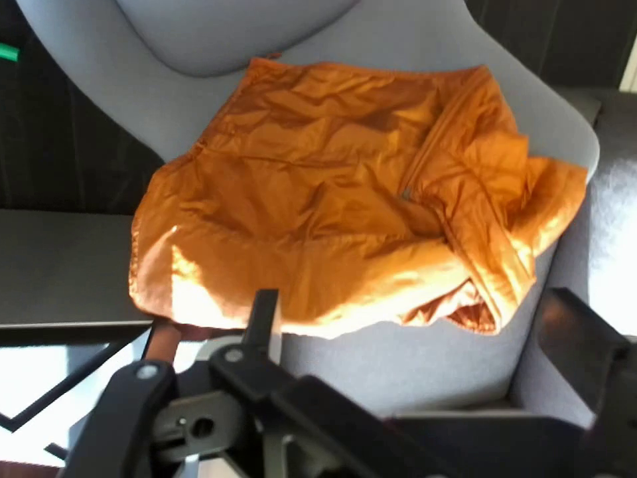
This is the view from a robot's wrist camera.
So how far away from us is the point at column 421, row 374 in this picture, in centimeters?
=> ~124.1 centimeters
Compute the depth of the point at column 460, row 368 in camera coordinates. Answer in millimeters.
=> ~1278 millimeters
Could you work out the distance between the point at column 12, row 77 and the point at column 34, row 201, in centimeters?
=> ~28.0 centimeters
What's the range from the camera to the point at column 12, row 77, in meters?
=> ~1.038 meters
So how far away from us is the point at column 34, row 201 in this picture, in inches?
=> ~45.5 inches
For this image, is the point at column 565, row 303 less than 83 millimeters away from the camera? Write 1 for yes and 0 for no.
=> 0
